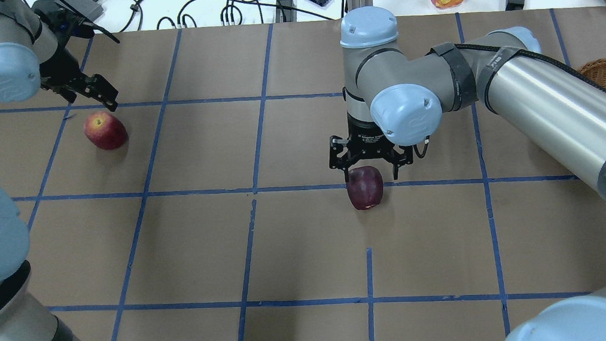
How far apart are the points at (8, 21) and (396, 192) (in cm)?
67.7
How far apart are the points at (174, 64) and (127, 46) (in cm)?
15.9
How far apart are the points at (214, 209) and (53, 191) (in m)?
0.373
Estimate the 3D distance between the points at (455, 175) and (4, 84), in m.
0.757
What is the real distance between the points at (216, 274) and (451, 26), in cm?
80.5
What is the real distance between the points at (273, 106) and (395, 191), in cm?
36.1
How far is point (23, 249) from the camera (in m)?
0.333
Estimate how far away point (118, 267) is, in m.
0.836
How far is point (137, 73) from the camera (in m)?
1.047
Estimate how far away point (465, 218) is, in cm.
84.2
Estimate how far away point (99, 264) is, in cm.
84.5
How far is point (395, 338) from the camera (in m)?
0.753
